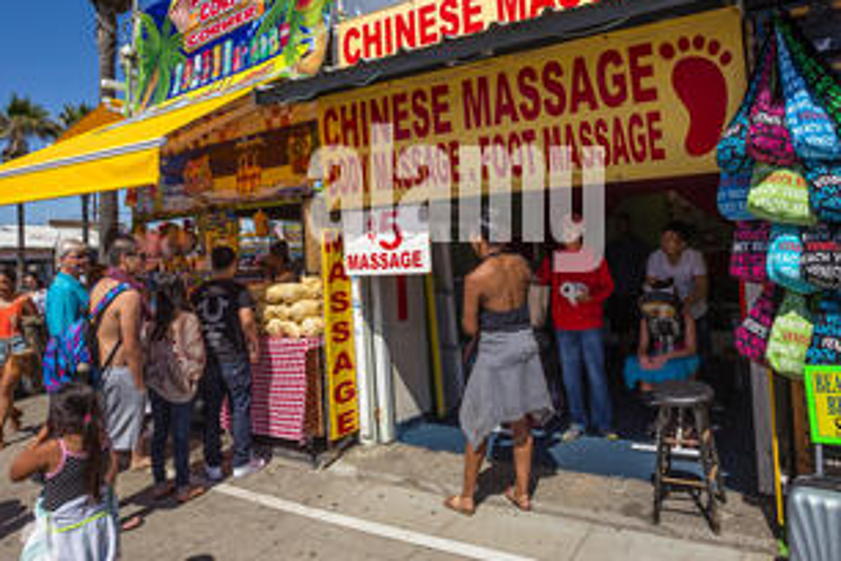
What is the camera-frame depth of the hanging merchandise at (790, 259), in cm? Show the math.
Edge pixels: (776, 225), (793, 291)
Actual span parallel to the image plane ≈ 35.9 cm
Apparent span = √((793 - 776)² + (291 - 225)²) = 68 px
Focal length ≈ 570 px
Distance = focal length × actual span / apparent span = 570 × 35.9 / 68 = 300.9 cm
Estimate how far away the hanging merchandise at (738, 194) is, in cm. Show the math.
Edge pixels: (736, 173), (736, 222)
Actual span parallel to the image plane ≈ 28.5 cm
Apparent span = 222 - 173 = 49 px
Distance = focal length × actual span / apparent span = 570 × 28.5 / 49 = 331.5 cm
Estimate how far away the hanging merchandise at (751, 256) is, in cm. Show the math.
Edge pixels: (750, 222), (747, 282)
Actual span parallel to the image plane ≈ 35.3 cm
Apparent span = √((750 - 747)² + (282 - 222)²) = 60 px
Distance = focal length × actual span / apparent span = 570 × 35.3 / 60 = 335.4 cm
